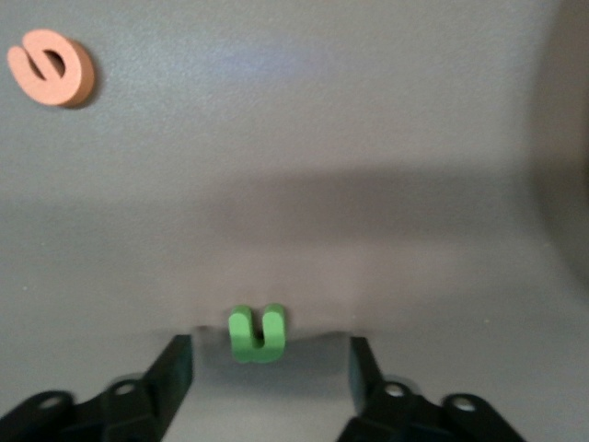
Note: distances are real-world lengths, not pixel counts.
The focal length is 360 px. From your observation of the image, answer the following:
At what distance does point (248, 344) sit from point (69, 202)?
0.316ft

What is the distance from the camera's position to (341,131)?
0.137 meters

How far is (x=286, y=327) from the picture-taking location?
0.158 m

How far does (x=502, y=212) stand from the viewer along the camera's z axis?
141 mm

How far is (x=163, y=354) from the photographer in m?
0.136

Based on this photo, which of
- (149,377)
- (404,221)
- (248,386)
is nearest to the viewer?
(149,377)

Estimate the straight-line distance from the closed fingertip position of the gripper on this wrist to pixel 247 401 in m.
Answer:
0.028

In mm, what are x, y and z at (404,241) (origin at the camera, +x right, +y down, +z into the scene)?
(44, 8, 146)

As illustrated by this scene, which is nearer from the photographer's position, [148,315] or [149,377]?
[149,377]

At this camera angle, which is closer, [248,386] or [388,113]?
[388,113]

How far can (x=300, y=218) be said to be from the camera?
14.6cm

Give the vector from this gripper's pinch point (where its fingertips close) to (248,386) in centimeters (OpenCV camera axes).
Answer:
(-1.2, 1.7, 0.2)

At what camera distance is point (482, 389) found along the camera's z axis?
0.525 ft

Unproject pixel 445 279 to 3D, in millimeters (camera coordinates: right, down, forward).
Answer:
(63, 24, 149)

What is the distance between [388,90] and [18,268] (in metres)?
0.175

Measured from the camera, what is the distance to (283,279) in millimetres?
152

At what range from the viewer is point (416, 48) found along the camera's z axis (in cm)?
12.9

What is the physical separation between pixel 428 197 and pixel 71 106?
0.478ft

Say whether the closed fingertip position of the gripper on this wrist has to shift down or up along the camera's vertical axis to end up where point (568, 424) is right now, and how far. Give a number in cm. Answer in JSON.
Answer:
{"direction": "down", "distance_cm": 3.3}

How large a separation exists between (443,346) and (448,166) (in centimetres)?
7.9

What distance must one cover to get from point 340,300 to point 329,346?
23 millimetres

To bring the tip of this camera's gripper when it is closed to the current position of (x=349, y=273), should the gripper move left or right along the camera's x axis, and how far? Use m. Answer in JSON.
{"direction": "right", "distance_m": 0.033}

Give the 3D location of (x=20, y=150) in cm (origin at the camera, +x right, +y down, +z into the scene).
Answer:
(-11.3, -2.9, 14.5)

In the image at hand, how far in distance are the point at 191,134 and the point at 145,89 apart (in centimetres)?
2.4

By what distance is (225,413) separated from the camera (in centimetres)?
17.0

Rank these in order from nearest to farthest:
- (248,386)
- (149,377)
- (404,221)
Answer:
(149,377) → (404,221) → (248,386)
